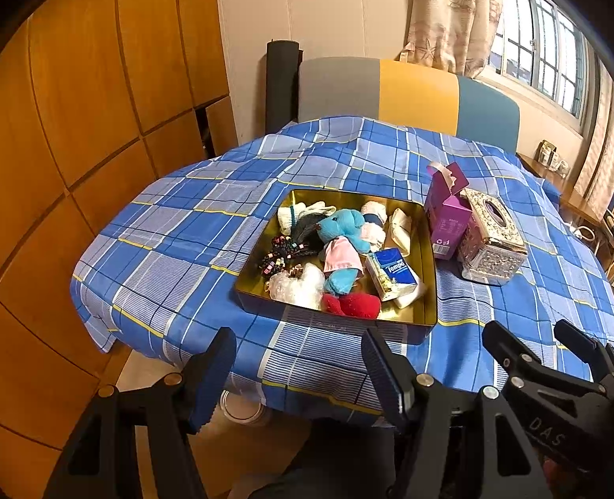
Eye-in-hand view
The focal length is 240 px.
Depth estimate for point x=388, y=303, please. Tell me briefly. Answer: 0.348 m, roughly.
Depth estimate for point x=465, y=379, please. Tell me briefly. Answer: 0.246 m, roughly.
Depth estimate for point x=263, y=130, please. Tell me briefly. Answer: 1.440 m, roughly.
Depth estimate for point x=256, y=59, please. Tell me briefly. Answer: 1.089 m, roughly.
